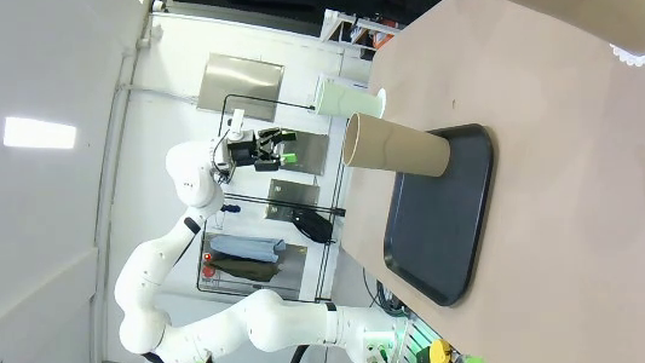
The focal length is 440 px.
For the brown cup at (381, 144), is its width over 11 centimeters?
no

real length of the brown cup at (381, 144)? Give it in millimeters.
Around 167 millimeters, longest side.

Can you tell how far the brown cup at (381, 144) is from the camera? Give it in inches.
24.9 inches, roughly.

